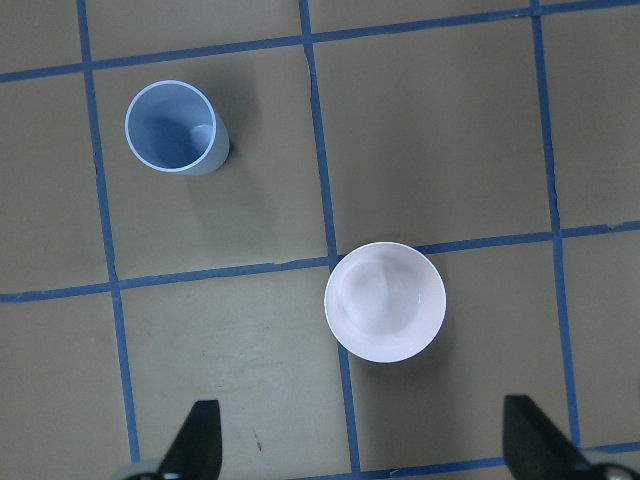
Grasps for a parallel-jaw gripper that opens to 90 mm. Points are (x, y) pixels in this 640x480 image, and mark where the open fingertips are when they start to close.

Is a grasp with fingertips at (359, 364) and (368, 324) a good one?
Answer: Yes

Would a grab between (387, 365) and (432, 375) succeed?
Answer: No

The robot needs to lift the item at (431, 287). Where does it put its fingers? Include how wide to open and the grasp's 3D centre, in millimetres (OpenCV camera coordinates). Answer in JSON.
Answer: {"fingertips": [[395, 311], [435, 351]], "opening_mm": 60, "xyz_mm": [98, 95, 489]}

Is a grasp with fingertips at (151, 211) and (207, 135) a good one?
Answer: No

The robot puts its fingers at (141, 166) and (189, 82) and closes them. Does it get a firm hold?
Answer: Yes

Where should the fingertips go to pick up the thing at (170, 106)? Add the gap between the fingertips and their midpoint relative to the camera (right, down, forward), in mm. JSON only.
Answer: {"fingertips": [[152, 172], [203, 90]], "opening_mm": 90, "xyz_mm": [-135, -103, 432]}

